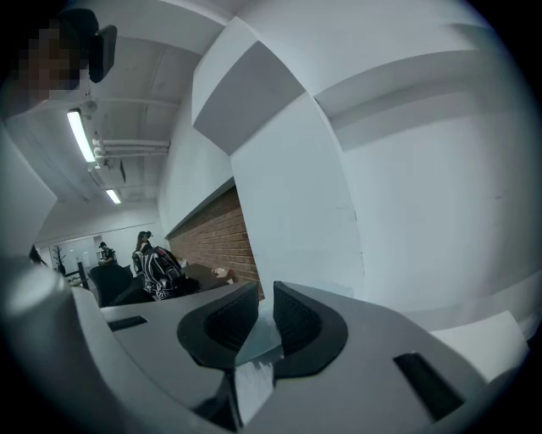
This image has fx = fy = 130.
- distance from camera to the spot at (313, 213), in cm? Reply in plain English.
- The spot at (313, 213) sits 33.3 centimeters from the camera.
- Point to the brick wall.
- (215, 228)
